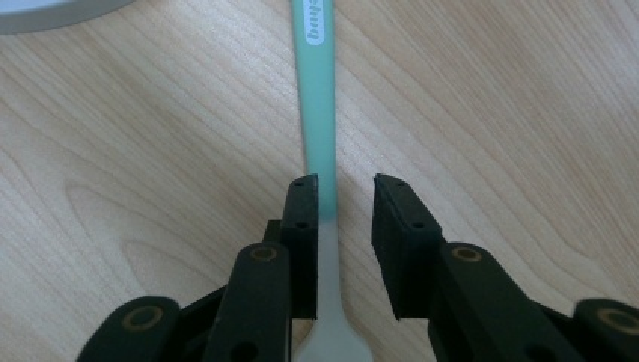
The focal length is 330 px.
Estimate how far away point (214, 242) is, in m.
0.124
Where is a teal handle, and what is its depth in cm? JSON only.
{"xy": [314, 32], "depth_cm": 11.9}
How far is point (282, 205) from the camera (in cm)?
12.6
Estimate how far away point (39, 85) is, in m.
0.116
